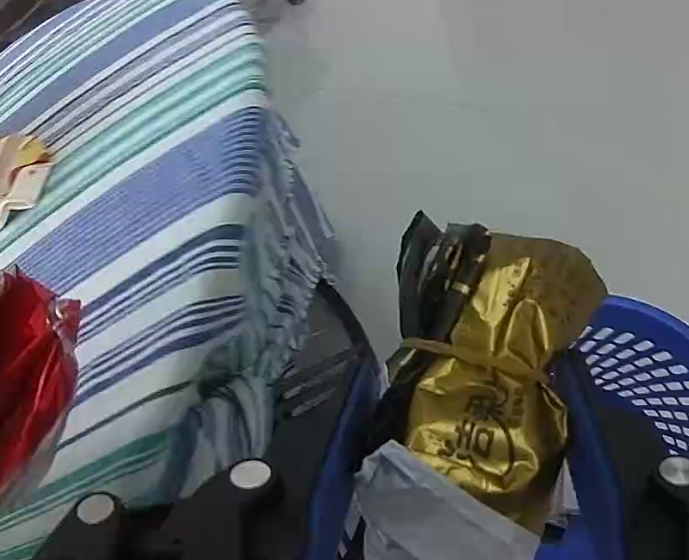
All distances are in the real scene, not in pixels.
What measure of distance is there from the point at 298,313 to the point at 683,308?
46.9 centimetres

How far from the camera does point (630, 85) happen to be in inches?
30.08

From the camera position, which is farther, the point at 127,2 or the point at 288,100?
the point at 288,100

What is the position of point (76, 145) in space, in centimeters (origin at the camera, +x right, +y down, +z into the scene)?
(-17.8, -8.1, 30.5)

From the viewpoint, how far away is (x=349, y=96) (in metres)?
0.946

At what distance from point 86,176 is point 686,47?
997 millimetres

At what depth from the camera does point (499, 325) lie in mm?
108

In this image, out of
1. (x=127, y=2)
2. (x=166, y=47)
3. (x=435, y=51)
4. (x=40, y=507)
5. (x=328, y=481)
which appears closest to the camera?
(x=328, y=481)

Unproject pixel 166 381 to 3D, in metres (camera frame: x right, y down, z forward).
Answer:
(-0.068, 0.038, 0.190)

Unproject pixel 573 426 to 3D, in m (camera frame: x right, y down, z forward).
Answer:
(0.043, 0.029, 0.093)

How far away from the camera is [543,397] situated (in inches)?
3.90

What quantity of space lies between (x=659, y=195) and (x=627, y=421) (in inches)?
27.57

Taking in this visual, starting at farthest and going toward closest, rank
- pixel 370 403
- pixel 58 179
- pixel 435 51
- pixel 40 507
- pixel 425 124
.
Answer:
pixel 435 51 > pixel 425 124 > pixel 58 179 > pixel 40 507 > pixel 370 403

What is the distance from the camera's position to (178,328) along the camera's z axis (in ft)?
0.654

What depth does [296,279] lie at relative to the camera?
45.5 cm

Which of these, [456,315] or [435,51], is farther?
[435,51]

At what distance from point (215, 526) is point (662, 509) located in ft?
0.218

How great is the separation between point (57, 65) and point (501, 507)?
0.484 m

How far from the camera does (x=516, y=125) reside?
0.791 m

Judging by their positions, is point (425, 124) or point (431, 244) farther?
point (425, 124)

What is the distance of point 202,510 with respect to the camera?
0.076m

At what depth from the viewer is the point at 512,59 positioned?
87.5 centimetres

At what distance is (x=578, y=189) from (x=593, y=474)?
702 millimetres
